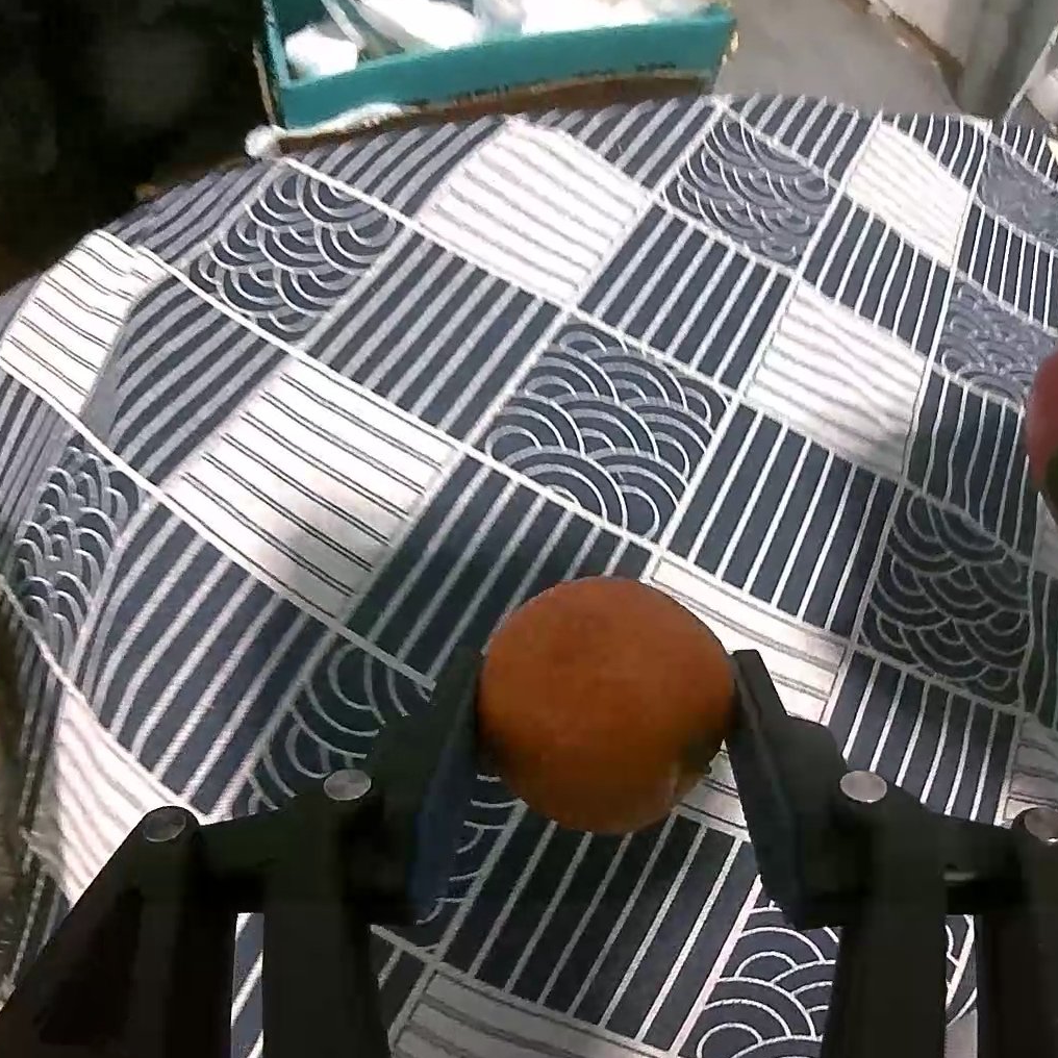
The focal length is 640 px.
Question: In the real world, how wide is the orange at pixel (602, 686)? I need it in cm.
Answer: My estimate is 4.1 centimetres.

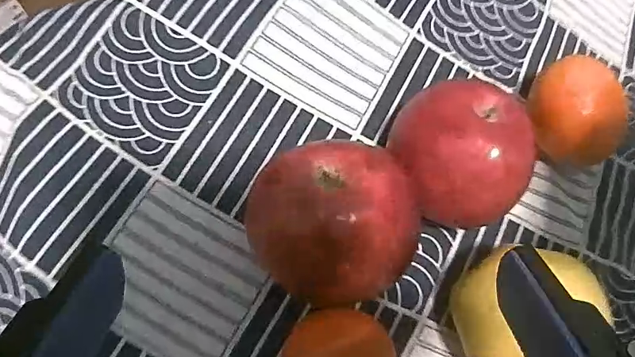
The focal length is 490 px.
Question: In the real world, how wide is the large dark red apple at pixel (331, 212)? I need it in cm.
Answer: My estimate is 6.6 centimetres.

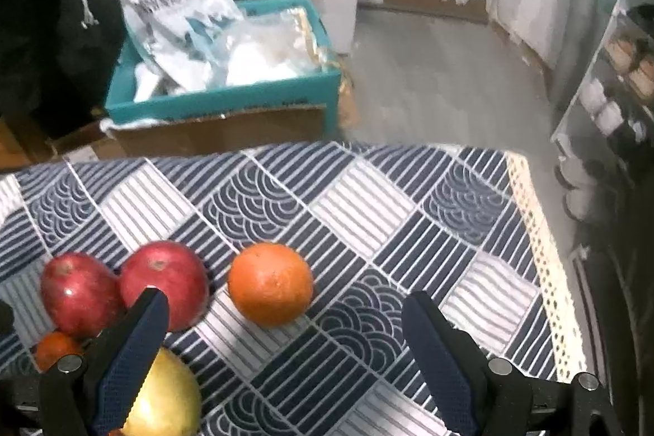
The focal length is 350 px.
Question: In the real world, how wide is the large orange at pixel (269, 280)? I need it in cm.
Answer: My estimate is 6.2 centimetres.

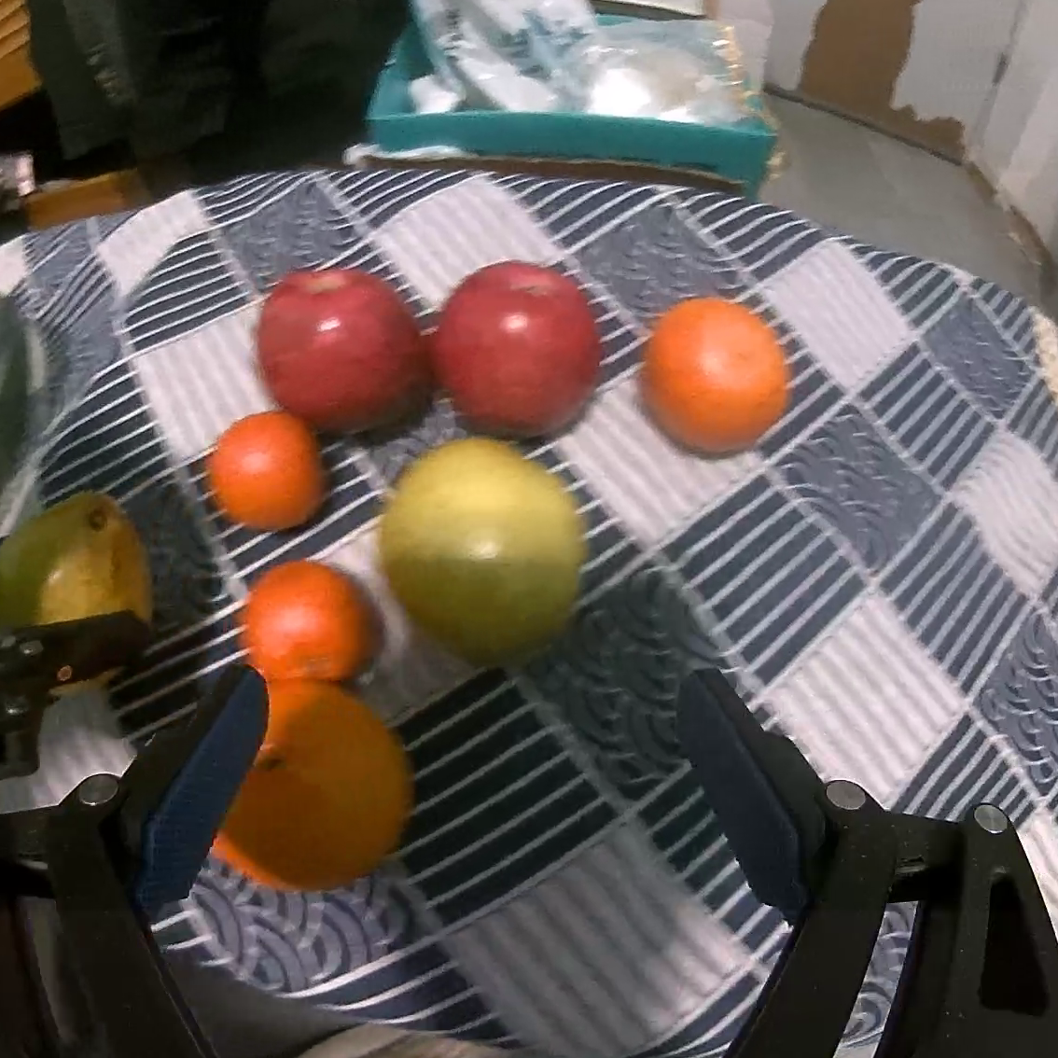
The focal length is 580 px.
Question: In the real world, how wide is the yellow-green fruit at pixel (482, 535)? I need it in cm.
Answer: My estimate is 6.6 centimetres.

